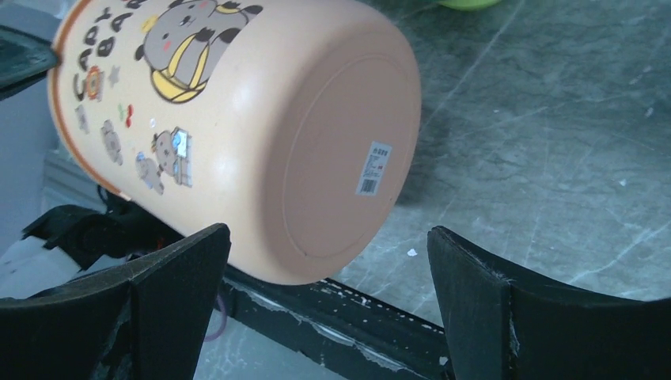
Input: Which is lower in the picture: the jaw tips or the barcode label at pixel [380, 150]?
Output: In the picture, the jaw tips appear lower than the barcode label at pixel [380, 150].
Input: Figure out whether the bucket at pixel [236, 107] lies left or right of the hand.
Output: Hmm, left.
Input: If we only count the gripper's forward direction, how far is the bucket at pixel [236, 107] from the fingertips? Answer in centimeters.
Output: 5.8cm along the approach axis.
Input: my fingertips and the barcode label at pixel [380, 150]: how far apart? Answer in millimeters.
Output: The barcode label at pixel [380, 150] is 110mm away.
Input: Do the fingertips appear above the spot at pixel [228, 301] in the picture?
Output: Yes.
